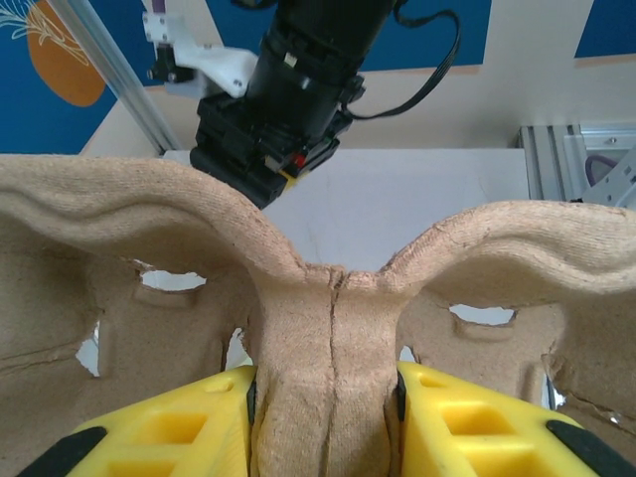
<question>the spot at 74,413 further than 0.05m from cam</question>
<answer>yes</answer>
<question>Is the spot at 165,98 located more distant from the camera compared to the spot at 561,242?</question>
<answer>yes</answer>
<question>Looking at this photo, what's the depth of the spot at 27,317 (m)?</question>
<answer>0.103m</answer>
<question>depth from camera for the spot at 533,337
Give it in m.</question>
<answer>0.111m</answer>
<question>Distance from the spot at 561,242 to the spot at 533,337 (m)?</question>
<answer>0.046m</answer>
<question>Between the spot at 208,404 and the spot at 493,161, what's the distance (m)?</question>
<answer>0.669m</answer>
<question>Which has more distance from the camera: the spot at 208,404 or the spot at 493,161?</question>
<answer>the spot at 493,161</answer>
